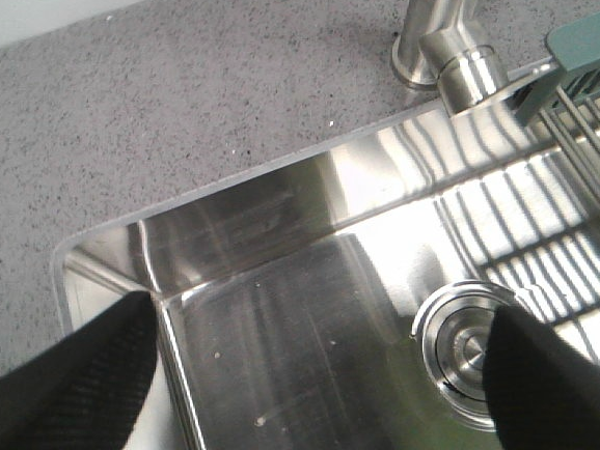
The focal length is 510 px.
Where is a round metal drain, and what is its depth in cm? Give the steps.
Location: (452, 320)
Edges: (448, 402), (471, 281)
Span in pixels = √((471 − 448)² + (402 − 281)²) = 123 px
Actual span ≈ 11.8 cm
Distance from the camera = focal length × actual span / span in pixels = 510 × 11.8 / 123 = 48.9 cm
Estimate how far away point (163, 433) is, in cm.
40.4
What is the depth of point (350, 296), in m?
0.512
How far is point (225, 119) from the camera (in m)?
0.371
